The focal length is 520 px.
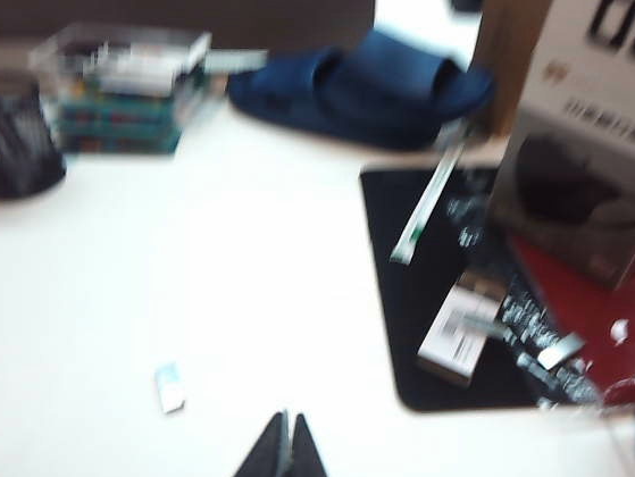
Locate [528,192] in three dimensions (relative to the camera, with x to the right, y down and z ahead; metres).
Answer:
(0.175, -0.038, 0.423)

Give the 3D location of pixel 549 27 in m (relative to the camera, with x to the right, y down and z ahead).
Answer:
(0.161, -0.147, 0.352)

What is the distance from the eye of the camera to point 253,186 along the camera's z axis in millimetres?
532

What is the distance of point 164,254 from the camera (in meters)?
0.457

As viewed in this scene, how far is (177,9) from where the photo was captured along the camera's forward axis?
0.681 meters

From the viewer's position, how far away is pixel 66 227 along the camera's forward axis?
19.07 inches

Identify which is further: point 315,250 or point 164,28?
point 164,28

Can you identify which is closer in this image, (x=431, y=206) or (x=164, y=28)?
(x=431, y=206)

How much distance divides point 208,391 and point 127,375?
0.059 meters

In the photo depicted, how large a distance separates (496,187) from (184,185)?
30.6 cm

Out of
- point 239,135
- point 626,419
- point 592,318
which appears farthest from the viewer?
point 239,135

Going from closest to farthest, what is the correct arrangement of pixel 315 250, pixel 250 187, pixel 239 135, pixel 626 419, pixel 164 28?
pixel 626 419
pixel 315 250
pixel 250 187
pixel 239 135
pixel 164 28

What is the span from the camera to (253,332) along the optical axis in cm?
39.4

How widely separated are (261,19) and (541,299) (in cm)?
51.4

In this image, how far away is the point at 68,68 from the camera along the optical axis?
574 millimetres

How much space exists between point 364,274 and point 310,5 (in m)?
0.423

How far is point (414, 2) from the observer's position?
3.113ft

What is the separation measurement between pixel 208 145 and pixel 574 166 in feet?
1.256

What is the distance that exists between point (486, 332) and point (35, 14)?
67.8 cm

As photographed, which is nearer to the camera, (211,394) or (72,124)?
(211,394)

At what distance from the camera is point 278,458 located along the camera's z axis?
0.282 feet

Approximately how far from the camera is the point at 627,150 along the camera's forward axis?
34.4cm

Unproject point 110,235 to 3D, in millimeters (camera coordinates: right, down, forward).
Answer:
(-187, -3, 476)
